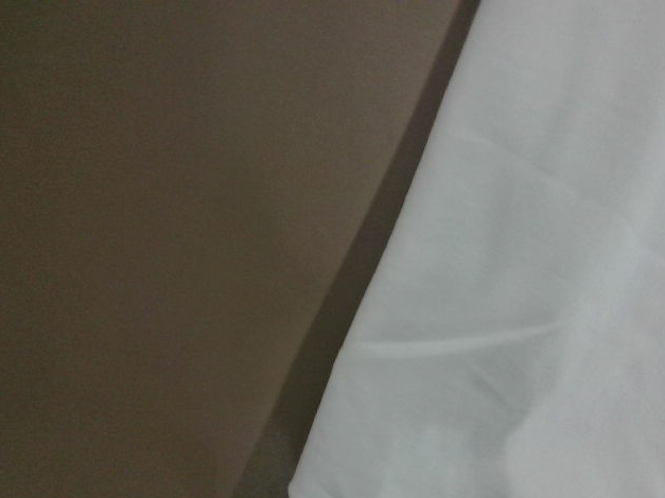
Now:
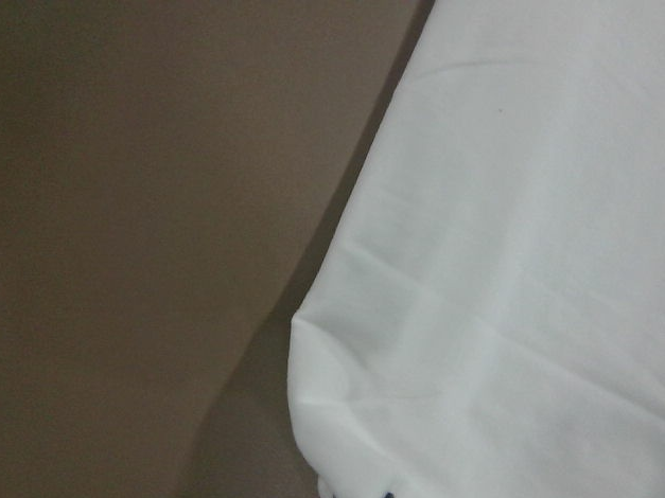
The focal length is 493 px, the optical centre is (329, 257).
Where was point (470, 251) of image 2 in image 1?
[594, 145]
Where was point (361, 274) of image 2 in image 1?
[464, 174]
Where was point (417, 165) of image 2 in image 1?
[529, 37]
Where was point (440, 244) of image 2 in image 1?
[558, 136]
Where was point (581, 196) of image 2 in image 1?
out of view
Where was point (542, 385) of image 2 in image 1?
out of view
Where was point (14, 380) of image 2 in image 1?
[53, 307]
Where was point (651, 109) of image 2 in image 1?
out of view
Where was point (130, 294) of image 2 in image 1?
[187, 200]
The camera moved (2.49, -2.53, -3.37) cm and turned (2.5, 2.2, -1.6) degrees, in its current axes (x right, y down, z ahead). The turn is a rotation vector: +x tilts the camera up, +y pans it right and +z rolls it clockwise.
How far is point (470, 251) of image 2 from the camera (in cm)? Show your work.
In image 1: (594, 145)
Lens distortion: small
Without the rotation = (594, 145) rotated by (-2.5, -2.2, 1.6) degrees = (571, 176)
Shift in x = 571 - 470 = 101 px
Pixels from centre = 571 - 329 = 242 px
Depth = (focal length * move right - pixels from centre * move ahead) / shift = (493 * 2.49 - 242 * (-3.37)) / 101 = (1227.57 - (-815.54)) / 101 = 2043.11 / 101 = 20.2 cm
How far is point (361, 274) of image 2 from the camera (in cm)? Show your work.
In image 1: (464, 174)
Lens distortion: small
Without the rotation = (464, 174) rotated by (-2.5, -2.2, 1.6) degrees = (445, 200)
Shift in x = 445 - 361 = 84 px
Pixels from centre = 445 - 329 = 116 px
Depth = (focal length * move right - pixels from centre * move ahead) / shift = (493 * 2.49 - 116 * (-3.37)) / 84 = (1227.57 - (-390.92)) / 84 = 1618.49 / 84 = 19.3 cm
